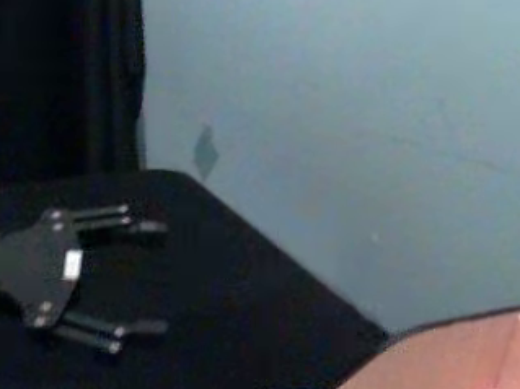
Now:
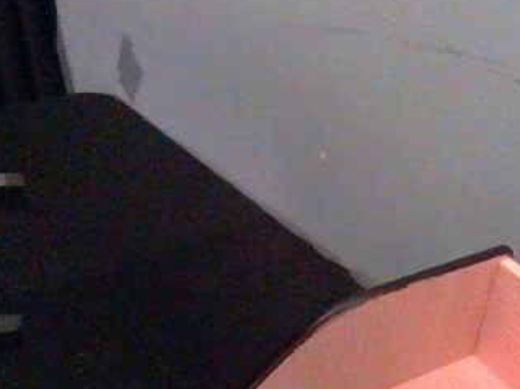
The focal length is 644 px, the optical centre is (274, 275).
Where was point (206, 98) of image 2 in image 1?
[275, 183]
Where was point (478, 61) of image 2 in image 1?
[506, 173]
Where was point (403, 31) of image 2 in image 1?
[449, 147]
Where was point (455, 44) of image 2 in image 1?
[489, 160]
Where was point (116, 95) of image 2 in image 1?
[189, 173]
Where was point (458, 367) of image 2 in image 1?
out of view
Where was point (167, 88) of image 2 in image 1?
[239, 172]
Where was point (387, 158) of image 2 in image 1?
[429, 242]
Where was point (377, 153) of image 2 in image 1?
[421, 237]
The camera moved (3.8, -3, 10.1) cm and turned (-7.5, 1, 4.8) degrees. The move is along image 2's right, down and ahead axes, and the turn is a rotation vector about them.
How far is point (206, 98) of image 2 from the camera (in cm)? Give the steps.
Match in image 1: (275, 183)
Lens distortion: small
With the camera's turn undone = (275, 183) rotated by (7.5, -1, -4.8) degrees = (252, 96)
Parallax in x = 252 - 206 = 46 px
Pixels from centre = 252 - 274 = -22 px
Depth = (focal length * move right - pixels from centre * move ahead) / parallax = (644 * 3.8 - (-22) * 10.1) / 46 = (2447.2 - (-222.2)) / 46 = 2669.4 / 46 = 58.0 cm
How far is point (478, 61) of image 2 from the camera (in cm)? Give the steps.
Match in image 1: (506, 173)
Lens distortion: small
With the camera's turn undone = (506, 173) rotated by (7.5, -1, -4.8) degrees = (487, 66)
Parallax in x = 487 - 478 = 9 px, too small to triangulate
Depth by eye ≈ 32.4 cm
